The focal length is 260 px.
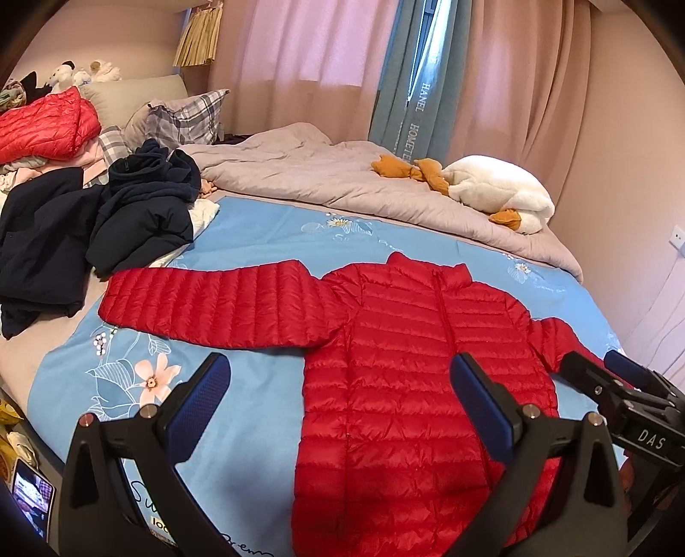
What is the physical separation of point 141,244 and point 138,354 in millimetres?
245

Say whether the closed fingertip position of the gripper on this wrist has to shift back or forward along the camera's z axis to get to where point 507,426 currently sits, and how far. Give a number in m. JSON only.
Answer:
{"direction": "back", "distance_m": 0.072}

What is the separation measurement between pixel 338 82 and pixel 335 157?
1.713ft

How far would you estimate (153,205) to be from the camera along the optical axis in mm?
419

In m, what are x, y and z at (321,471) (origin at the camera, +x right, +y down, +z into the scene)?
(-0.023, 0.194, 0.216)

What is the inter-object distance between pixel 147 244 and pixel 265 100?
1239 mm

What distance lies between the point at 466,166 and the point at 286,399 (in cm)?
94.9

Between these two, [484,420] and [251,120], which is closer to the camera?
[484,420]

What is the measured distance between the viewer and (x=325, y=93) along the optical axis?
1179 millimetres

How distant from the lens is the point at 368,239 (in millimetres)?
645

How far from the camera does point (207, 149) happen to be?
30.27 inches

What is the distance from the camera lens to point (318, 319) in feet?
1.186

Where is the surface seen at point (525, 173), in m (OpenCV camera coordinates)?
(0.687, -0.404, 0.759)

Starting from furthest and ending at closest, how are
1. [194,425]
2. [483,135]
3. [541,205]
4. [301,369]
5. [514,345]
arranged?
[483,135]
[541,205]
[514,345]
[301,369]
[194,425]

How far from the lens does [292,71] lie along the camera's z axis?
43.30 inches

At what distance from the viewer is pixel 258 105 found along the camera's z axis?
3.995 feet

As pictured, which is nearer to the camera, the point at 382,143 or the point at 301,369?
the point at 301,369

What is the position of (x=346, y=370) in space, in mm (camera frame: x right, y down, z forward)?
(5, 116, 324)

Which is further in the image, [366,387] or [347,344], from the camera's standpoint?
[347,344]

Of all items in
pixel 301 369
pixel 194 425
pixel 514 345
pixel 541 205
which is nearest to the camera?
pixel 194 425

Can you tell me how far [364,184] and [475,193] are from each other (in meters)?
0.414

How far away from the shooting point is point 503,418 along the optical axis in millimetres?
62

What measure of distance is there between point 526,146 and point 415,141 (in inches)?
27.44

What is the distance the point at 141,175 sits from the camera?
45.2cm

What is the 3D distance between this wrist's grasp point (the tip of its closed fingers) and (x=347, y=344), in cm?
23.4

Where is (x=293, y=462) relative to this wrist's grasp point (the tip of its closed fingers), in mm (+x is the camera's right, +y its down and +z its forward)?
(-54, 161, 101)

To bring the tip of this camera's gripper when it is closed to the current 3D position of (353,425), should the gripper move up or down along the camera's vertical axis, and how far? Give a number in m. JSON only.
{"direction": "down", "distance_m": 0.124}
